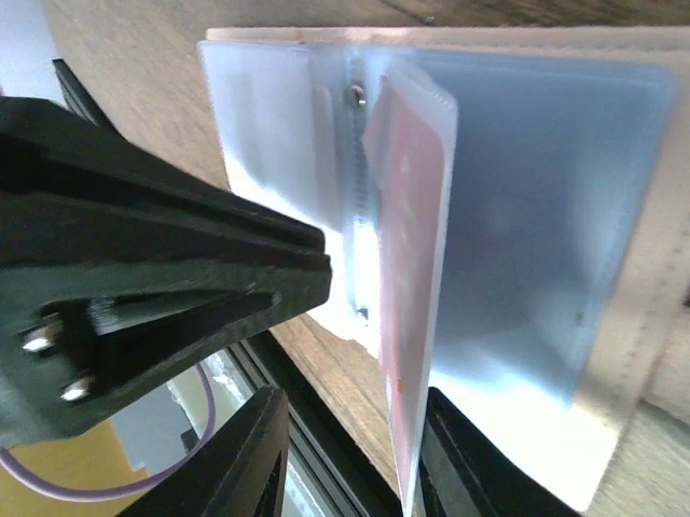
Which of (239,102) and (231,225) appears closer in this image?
(231,225)

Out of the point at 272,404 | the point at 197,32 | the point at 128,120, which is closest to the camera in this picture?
the point at 272,404

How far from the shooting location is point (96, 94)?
0.37 m

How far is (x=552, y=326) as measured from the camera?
8.6 centimetres

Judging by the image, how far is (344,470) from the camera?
23.1 cm

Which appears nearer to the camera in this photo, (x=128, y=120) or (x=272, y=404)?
(x=272, y=404)

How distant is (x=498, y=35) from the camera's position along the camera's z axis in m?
0.08

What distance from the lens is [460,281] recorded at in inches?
4.00

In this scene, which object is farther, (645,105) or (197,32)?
(197,32)

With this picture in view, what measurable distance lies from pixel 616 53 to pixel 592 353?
0.05 meters

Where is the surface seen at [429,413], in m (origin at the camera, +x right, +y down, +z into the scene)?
(0.017, 0.030, 0.081)

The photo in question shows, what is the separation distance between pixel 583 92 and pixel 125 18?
259mm

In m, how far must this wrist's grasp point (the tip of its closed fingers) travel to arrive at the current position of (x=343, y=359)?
0.09

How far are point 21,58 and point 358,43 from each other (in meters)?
0.56

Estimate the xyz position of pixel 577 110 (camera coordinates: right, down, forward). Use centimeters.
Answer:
(3.8, -2.4, 6.8)

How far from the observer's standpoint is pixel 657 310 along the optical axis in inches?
2.81

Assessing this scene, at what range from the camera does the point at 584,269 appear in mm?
77

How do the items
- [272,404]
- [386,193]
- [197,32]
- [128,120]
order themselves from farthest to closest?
1. [128,120]
2. [197,32]
3. [386,193]
4. [272,404]

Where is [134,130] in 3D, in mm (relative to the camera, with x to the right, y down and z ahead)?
(-157, -96, 314)

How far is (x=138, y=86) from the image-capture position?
264 mm

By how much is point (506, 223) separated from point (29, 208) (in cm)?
8.9

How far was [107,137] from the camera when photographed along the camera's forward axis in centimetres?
9.7

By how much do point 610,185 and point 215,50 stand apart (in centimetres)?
12.6

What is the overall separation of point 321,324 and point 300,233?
0.07 metres

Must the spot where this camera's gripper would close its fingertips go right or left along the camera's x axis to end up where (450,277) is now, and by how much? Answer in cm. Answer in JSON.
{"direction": "right", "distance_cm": 2.5}

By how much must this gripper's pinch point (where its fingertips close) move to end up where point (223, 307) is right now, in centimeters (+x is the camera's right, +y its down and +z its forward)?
(-3.3, -2.2, 1.5)

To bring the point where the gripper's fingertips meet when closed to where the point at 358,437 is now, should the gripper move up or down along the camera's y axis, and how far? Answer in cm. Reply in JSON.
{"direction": "down", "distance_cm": 5.1}
